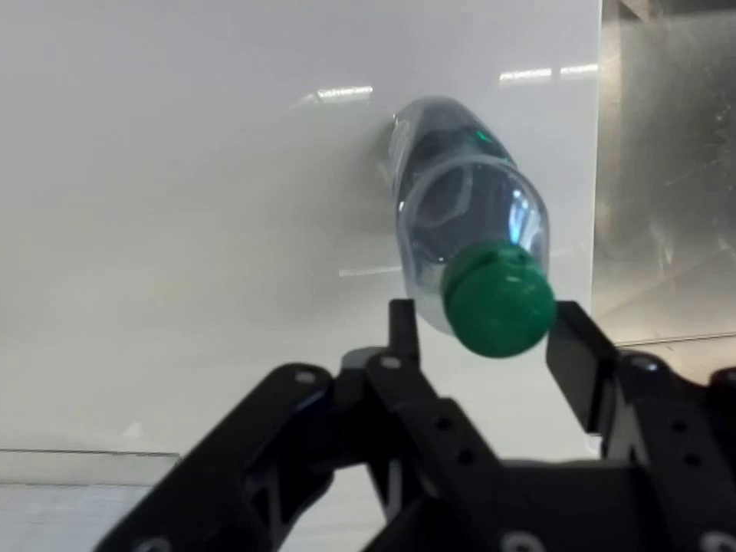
**Tell which is farther away: the green cap at (x=500, y=306) or pixel (x=118, y=297).**
pixel (x=118, y=297)

**Is pixel (x=49, y=503) more distant from the camera than 79 cm?**
no

**Tell me: pixel (x=609, y=88) or pixel (x=414, y=81), which is nearer the camera?**
pixel (x=414, y=81)

**How far away does pixel (x=228, y=194) sit from the point where this was shot?**
about 36.5 cm

**What's the straight distance from the green cap at (x=500, y=306) over to pixel (x=228, y=194)?**
about 25.7 cm

